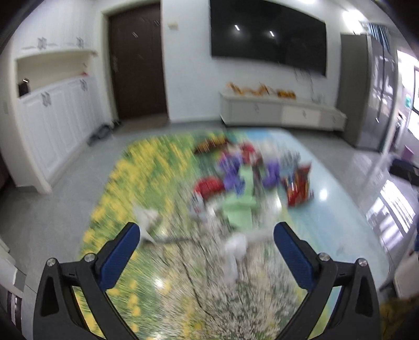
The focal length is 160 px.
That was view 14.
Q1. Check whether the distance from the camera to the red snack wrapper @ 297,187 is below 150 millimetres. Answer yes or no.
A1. No

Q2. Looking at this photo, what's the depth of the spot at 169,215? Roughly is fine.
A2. ~271 millimetres

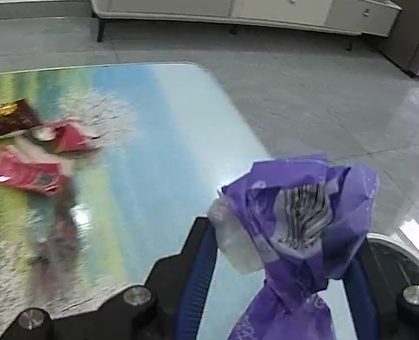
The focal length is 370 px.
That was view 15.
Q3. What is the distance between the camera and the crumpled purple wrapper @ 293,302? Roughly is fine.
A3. ~107 millimetres

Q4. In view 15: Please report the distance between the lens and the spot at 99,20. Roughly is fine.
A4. ~1453 millimetres

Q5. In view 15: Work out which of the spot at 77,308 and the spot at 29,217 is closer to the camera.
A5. The spot at 77,308

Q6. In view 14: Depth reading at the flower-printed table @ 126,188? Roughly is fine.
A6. ~331 millimetres

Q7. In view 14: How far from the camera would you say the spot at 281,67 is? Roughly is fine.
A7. ~1442 millimetres

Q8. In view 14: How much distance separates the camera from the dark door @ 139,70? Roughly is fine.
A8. ~1844 millimetres

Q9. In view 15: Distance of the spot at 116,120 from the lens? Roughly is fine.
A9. ~415 millimetres

